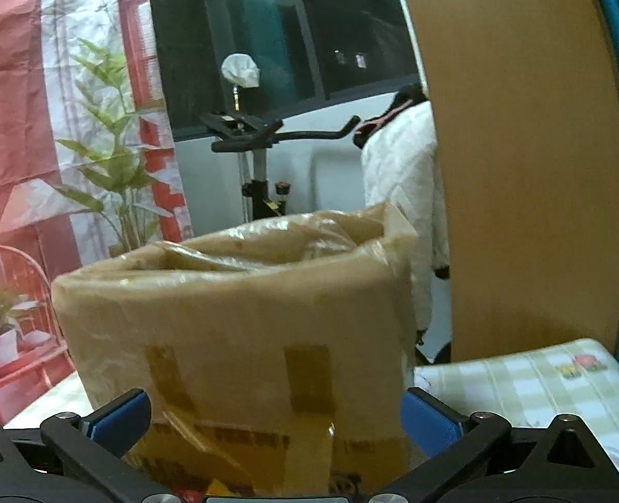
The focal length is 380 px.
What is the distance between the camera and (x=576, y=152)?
450mm

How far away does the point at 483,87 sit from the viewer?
51.6cm

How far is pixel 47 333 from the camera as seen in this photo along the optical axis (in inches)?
36.27

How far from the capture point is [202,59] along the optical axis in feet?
6.098

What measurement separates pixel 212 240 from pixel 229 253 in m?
0.028

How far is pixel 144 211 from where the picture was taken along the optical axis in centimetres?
116.0

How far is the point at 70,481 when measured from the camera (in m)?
0.050

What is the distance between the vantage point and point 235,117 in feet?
4.719

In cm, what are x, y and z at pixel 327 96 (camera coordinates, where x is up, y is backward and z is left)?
(69.9, -164.1, -8.7)

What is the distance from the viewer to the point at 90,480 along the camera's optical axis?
0.055 m

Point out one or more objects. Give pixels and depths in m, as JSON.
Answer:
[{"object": "wooden panel", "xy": [526, 173], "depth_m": 0.511}]

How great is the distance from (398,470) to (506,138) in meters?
0.492

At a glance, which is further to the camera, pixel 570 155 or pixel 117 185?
pixel 117 185

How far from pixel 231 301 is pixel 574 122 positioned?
1.741ft

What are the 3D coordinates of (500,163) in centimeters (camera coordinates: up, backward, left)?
(14.2, -53.5, -29.5)

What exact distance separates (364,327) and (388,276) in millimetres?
33

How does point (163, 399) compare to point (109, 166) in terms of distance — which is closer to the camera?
point (163, 399)

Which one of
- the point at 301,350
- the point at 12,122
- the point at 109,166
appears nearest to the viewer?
the point at 301,350
